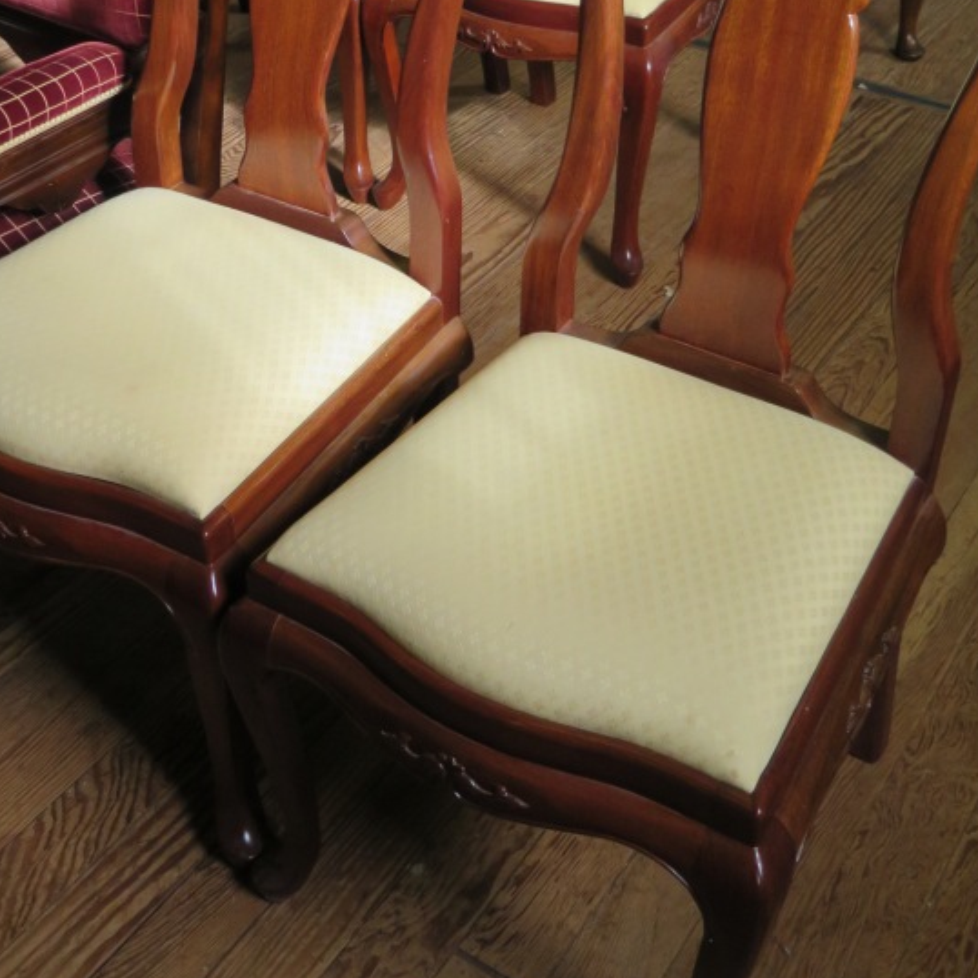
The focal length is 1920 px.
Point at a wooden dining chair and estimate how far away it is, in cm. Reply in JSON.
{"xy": [678, 448], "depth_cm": 164.6}
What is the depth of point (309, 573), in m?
1.588
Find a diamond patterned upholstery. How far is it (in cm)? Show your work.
Location: (626, 573)
Endpoints: (295, 524), (860, 573)
Span in the image = sqrt((860 - 295)^2 + (573 - 524)^2) = 567 px
Real span ≈ 46.3 cm
Depth = focal length * real span / span in the image = 1920 * 46.3 / 567 = 156.8 cm
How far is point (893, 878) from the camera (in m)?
1.831
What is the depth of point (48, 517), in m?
1.717
